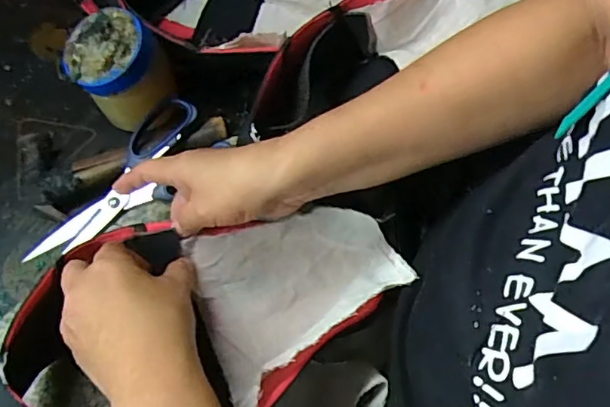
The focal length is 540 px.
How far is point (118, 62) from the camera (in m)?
0.460
